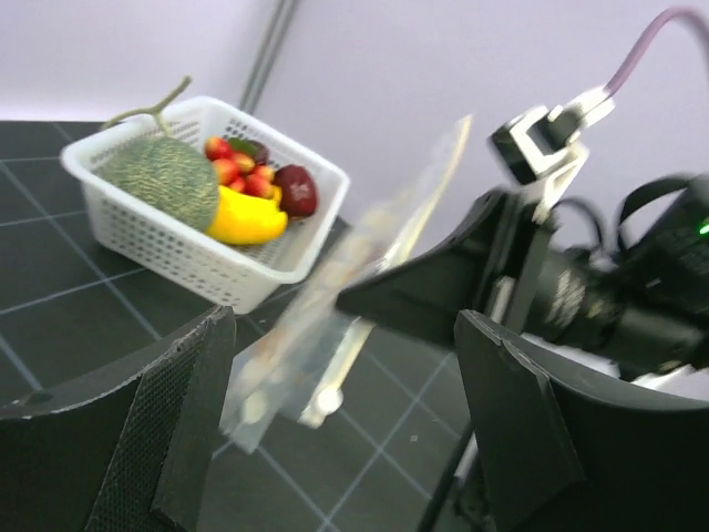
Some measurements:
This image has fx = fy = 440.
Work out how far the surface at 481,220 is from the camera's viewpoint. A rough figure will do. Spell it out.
Twenty-three centimetres

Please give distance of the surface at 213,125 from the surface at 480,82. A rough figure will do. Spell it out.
Forty-two centimetres

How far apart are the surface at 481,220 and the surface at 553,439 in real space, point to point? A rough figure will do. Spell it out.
Seventeen centimetres

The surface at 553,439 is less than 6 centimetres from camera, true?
No

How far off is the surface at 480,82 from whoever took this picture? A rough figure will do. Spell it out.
Sixty-eight centimetres

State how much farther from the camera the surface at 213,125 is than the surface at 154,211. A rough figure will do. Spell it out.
Twenty-seven centimetres

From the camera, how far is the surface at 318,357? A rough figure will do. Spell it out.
Twenty-six centimetres

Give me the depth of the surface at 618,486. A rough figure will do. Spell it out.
Six centimetres

